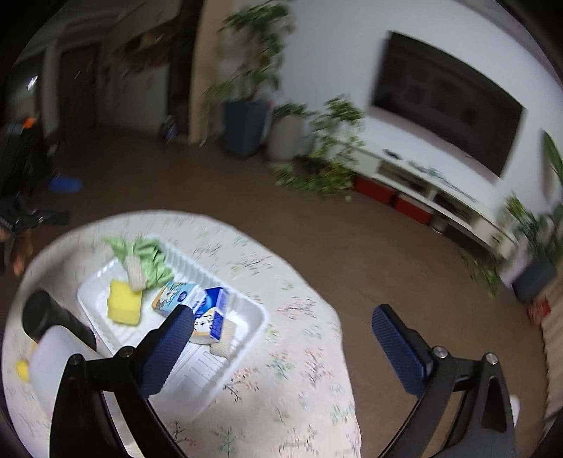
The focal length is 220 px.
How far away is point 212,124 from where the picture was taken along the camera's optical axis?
2.020 metres

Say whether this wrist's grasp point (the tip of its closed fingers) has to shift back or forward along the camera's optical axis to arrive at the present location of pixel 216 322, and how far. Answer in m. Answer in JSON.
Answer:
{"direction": "forward", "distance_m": 0.122}

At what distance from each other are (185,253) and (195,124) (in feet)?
7.247

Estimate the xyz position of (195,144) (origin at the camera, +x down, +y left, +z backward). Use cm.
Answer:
(-109.4, 94.8, -204.8)

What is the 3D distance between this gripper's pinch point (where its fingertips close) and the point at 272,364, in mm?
181

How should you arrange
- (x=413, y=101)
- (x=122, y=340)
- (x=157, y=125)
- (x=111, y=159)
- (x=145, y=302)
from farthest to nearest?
(x=157, y=125) > (x=111, y=159) > (x=413, y=101) > (x=145, y=302) > (x=122, y=340)

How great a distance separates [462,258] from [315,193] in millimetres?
1364

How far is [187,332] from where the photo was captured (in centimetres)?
9.5

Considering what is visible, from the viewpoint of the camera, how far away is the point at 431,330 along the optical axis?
32.93 inches

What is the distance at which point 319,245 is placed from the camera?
116.6 centimetres

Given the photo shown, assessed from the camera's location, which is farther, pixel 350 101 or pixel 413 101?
pixel 350 101

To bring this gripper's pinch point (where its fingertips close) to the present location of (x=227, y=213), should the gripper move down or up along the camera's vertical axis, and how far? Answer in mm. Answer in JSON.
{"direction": "up", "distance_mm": 221}

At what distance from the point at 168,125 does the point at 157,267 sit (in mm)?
2451

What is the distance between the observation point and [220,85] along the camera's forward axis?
161.4 cm

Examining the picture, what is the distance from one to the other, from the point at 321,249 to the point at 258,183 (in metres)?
0.739

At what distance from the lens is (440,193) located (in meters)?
1.405

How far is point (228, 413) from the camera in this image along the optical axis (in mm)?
200

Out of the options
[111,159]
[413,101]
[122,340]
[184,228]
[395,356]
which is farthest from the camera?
[111,159]

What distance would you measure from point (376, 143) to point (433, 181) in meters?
0.591

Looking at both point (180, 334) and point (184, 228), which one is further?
point (184, 228)

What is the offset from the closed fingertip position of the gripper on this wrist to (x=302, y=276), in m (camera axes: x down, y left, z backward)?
(0.111, -0.093, -0.869)

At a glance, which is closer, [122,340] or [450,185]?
[122,340]

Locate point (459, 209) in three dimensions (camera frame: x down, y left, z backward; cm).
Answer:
(-29.8, -149.7, -135.7)

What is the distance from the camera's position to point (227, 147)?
1.837m

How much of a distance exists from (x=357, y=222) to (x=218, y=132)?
1782 mm

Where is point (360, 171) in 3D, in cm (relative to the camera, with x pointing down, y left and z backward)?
(-54.6, -58.6, -147.0)

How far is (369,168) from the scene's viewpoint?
1.435 meters
